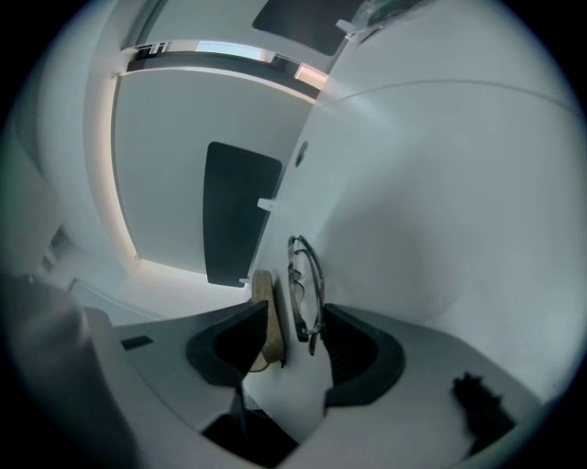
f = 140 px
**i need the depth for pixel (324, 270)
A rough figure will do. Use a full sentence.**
Judging by eye, pixel (324, 270) is 15 cm from the camera.

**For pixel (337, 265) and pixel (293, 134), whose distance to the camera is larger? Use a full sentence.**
In this photo, of pixel (337, 265) and pixel (293, 134), the more distant one is pixel (293, 134).

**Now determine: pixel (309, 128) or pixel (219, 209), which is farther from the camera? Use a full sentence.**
Checking pixel (309, 128) against pixel (219, 209), the farther from the camera turns out to be pixel (219, 209).

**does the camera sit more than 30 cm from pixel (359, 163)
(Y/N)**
N.

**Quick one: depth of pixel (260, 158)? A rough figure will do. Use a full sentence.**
The scene depth at pixel (260, 158) is 39 cm.

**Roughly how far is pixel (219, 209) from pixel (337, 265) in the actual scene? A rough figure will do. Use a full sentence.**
A straight line from pixel (219, 209) to pixel (337, 265) would be 48 cm long.

